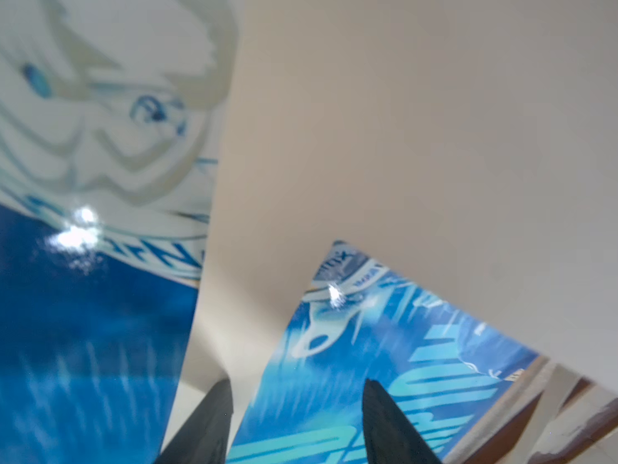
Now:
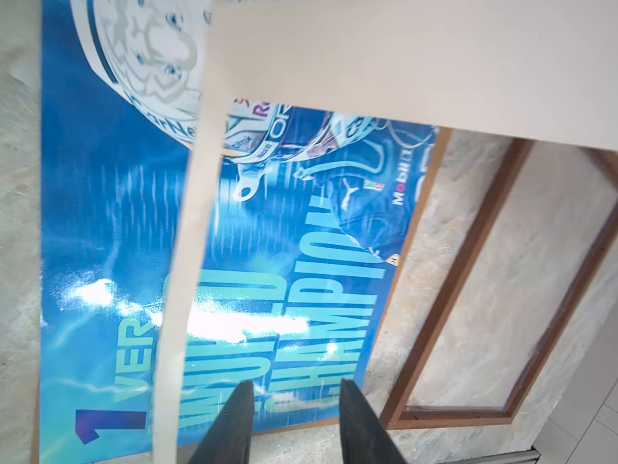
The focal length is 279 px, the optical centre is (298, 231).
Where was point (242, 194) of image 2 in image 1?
[311, 346]
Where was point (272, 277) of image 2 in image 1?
[336, 430]
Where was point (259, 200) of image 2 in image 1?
[340, 348]
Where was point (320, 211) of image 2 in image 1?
[437, 342]
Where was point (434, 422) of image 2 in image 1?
out of view
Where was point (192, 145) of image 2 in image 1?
[213, 287]
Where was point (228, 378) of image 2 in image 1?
out of view
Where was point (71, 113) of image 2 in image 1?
out of view
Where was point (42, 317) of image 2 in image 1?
out of view
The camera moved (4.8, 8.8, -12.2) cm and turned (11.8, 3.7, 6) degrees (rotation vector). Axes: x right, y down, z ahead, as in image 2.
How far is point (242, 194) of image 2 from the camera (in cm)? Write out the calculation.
Match in image 1: (311, 346)
Lens distortion: small, but non-square pixels can throw off triangulation
Depth by eye ≈ 21.8 cm
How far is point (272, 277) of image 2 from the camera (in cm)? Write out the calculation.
Match in image 1: (336, 430)
Lens distortion: small, but non-square pixels can throw off triangulation
Depth by eye ≈ 25.1 cm
